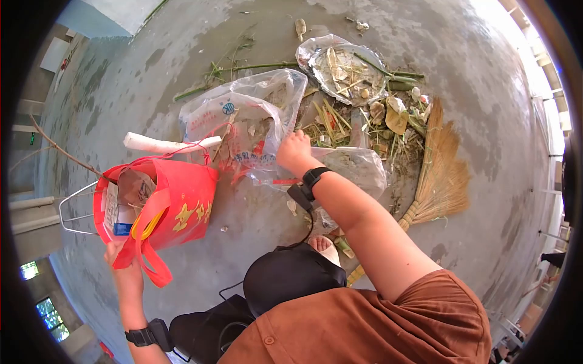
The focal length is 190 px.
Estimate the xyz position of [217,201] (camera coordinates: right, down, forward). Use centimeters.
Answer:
(-28.3, 8.3, 66.9)

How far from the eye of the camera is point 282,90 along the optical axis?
0.655 m

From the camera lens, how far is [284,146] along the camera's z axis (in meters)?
0.477

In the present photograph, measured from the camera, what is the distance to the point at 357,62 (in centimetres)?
58.0

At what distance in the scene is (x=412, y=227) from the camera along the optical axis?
60.5 cm

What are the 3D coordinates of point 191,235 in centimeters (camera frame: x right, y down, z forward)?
(-31.2, 17.3, 50.3)

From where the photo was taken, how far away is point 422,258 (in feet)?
0.593

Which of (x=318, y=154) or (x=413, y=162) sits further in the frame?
(x=413, y=162)

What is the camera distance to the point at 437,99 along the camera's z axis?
0.533 meters

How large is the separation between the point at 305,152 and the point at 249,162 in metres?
0.241

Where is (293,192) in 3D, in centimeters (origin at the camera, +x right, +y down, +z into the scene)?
(0.2, 2.8, 41.6)

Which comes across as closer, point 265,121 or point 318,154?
point 318,154

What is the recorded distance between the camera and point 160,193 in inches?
9.52

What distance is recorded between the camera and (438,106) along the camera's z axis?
541 millimetres

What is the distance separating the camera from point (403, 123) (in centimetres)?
58.0

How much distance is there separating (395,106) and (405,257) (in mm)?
593

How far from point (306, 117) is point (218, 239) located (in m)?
0.568

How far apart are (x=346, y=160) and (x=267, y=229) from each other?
1.221ft

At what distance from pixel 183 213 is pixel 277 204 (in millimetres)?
361

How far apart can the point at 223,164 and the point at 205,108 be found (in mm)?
217
